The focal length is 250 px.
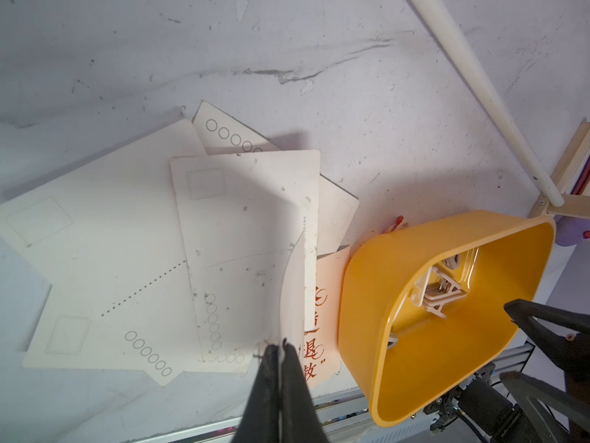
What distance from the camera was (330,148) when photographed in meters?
0.187

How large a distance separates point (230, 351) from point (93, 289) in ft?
0.350

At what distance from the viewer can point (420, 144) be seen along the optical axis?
0.231m

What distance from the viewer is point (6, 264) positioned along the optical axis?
11.9 cm

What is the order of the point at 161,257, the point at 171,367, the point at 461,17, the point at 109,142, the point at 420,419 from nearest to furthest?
the point at 109,142 → the point at 161,257 → the point at 171,367 → the point at 461,17 → the point at 420,419

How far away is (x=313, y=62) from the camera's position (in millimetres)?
161

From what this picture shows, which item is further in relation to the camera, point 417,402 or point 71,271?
point 417,402

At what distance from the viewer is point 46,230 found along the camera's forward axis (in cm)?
12.1

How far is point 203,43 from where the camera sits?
130 millimetres

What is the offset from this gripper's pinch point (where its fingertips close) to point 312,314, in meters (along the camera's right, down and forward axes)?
(0.019, 0.026, 0.123)

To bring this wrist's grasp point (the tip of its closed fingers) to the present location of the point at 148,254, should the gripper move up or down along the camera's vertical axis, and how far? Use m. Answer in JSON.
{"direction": "up", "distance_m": 0.031}

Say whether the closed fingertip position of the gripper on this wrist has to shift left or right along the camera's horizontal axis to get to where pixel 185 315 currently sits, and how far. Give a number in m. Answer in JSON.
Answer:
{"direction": "left", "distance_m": 0.072}

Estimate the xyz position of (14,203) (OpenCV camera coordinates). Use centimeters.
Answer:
(-13.5, -0.8, 11.2)

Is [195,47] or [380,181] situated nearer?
[195,47]

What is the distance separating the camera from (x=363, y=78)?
18.2cm

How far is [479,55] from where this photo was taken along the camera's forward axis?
23.2 cm

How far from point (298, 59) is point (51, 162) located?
0.145 meters

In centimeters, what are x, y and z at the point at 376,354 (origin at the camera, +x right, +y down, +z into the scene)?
(5.9, 9.1, 18.5)

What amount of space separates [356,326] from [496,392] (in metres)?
0.396

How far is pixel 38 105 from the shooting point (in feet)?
0.353

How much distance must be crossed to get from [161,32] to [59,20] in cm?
4.1

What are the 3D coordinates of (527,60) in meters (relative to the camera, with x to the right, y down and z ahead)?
(0.243, -0.157, 0.268)

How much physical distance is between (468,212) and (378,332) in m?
0.183

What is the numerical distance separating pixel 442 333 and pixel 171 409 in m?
0.307

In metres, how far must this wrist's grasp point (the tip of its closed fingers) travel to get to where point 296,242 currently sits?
0.098

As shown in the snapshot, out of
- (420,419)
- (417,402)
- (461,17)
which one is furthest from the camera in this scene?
(420,419)

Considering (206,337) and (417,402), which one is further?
(417,402)
